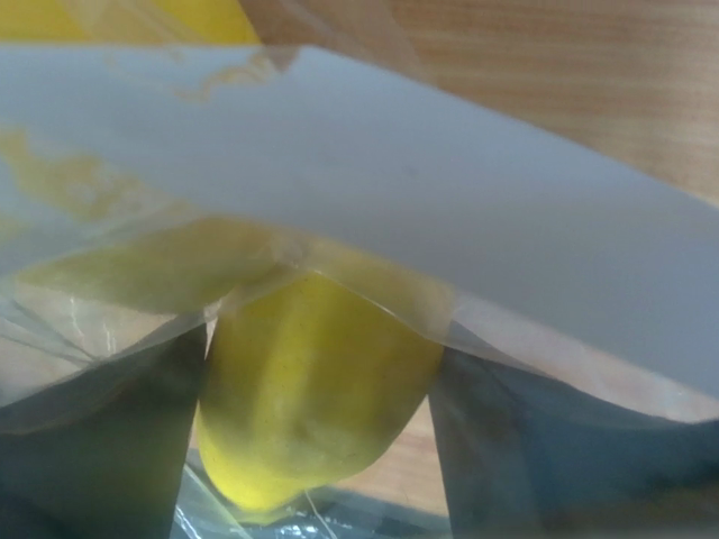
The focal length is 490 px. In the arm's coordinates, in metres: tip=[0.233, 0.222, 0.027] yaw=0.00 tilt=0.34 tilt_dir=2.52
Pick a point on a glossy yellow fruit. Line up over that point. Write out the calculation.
Glossy yellow fruit: pixel (322, 370)
Where the gripper would land: (310, 323)
Gap right in the image ≈ 0.013 m
Gap up in the image ≈ 0.022 m (as if seen from straight overhead; perspective puts the point's pixel below the landing spot)
Image right, in the arm's axes = (cos(yaw), sin(yaw)) = (cos(0.00), sin(0.00)) = (1.000, 0.000)
Image up, in the arm's axes = (-sin(yaw), cos(yaw)) = (0.000, 1.000)
Move = gap right × image right + gap up × image up = 0.013 × (1.000, 0.000) + 0.022 × (0.000, 1.000) = (0.013, 0.022) m
Target = tip + move = (0.233, 0.222) + (0.013, 0.022) = (0.246, 0.244) m
Distance to move = √(0.013² + 0.022²) = 0.026 m
Lined up before the move (within 0.02 m)? 0.026 ≥ 0.02, so no
